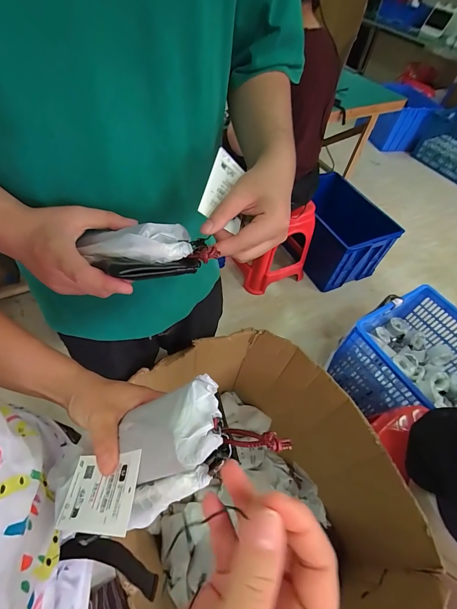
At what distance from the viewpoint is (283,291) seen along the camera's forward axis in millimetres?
1748

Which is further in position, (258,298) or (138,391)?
(258,298)

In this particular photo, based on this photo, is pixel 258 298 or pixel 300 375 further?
pixel 258 298

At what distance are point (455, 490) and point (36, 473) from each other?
0.804 metres

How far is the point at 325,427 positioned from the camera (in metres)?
0.826

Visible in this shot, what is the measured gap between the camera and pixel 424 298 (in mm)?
1318

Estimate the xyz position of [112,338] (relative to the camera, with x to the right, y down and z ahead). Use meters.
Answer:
(-0.220, 0.063, 0.571)

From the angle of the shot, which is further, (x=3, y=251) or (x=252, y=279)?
(x=252, y=279)

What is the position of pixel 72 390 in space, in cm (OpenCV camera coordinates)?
(-16.1, 8.8, 31.1)

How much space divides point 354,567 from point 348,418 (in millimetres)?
431

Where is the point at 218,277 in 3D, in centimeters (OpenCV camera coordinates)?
(-2.3, -6.1, 68.8)

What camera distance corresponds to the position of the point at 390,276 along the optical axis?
191.2 cm

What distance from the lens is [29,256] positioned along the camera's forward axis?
306 millimetres

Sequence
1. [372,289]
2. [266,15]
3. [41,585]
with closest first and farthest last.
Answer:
[41,585] < [266,15] < [372,289]

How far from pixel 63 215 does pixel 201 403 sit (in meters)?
0.247

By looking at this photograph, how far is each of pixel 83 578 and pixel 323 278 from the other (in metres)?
1.633

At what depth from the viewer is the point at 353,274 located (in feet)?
5.781

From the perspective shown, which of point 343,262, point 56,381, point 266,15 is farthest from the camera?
point 343,262

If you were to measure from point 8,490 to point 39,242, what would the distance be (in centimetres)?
20.9

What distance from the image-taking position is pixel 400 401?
43.91 inches

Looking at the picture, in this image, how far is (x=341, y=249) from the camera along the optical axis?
5.017 ft

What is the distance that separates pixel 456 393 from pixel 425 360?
169 millimetres

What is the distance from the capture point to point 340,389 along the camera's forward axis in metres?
0.748
